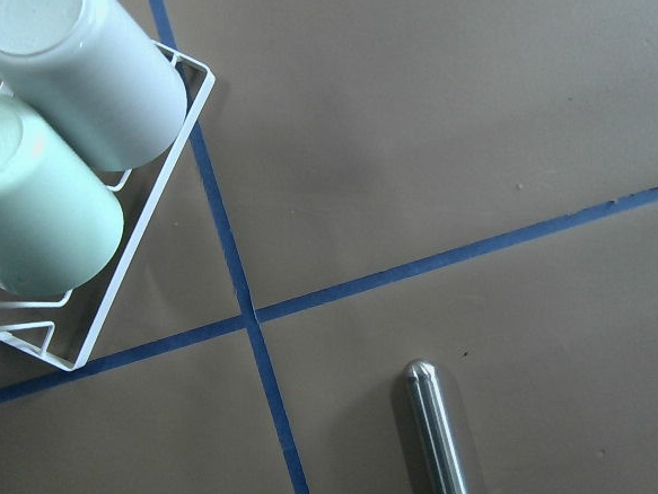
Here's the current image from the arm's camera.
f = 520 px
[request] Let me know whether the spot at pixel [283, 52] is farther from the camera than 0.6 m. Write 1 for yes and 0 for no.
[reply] 0
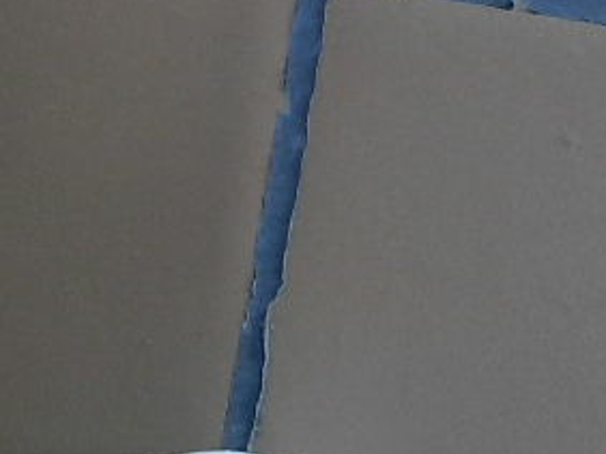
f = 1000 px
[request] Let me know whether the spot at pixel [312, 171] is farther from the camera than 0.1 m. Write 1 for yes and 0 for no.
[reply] 1
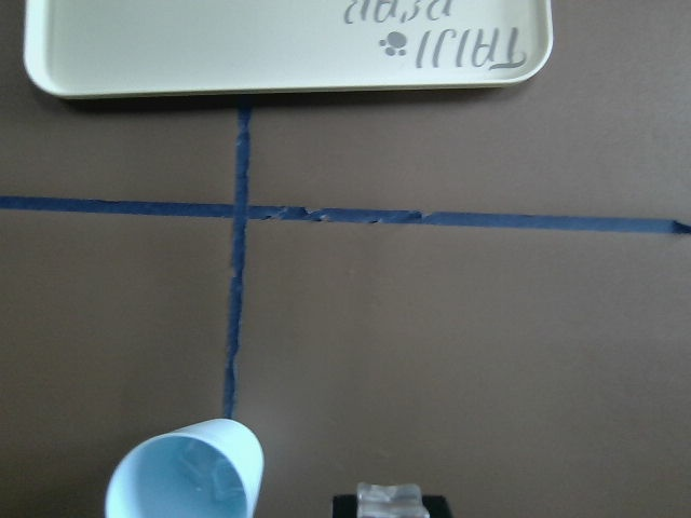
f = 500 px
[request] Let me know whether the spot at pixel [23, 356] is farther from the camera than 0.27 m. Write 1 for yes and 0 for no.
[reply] 1
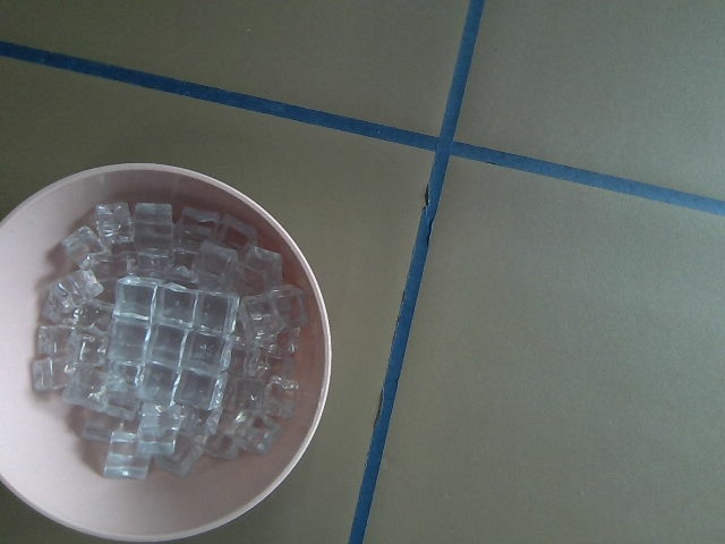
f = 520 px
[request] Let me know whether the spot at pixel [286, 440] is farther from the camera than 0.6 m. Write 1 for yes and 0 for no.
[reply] 0
